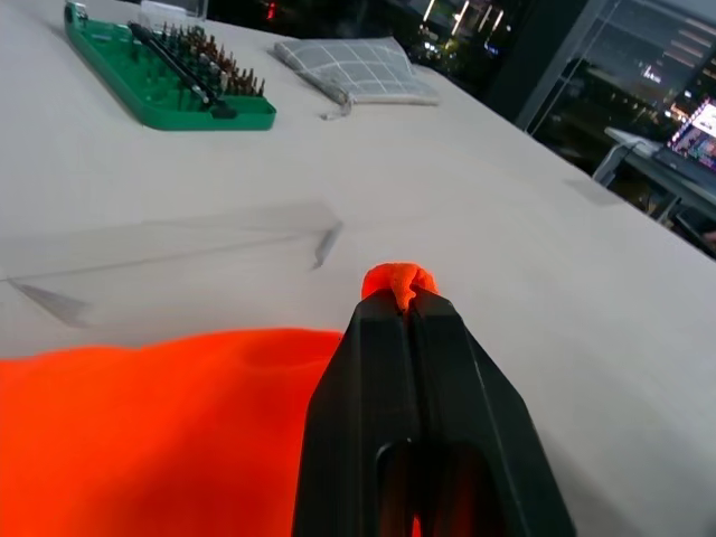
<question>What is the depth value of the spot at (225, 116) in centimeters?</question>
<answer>31.9</answer>
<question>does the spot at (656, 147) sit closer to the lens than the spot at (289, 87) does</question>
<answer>nope</answer>
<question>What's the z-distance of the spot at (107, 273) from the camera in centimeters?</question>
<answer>18.1</answer>
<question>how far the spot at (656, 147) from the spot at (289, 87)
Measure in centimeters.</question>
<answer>129.7</answer>
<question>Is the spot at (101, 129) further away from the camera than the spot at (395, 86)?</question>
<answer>nope</answer>
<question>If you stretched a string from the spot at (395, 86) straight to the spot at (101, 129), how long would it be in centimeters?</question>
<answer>36.4</answer>
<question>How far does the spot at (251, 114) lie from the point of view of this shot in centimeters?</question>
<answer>33.2</answer>
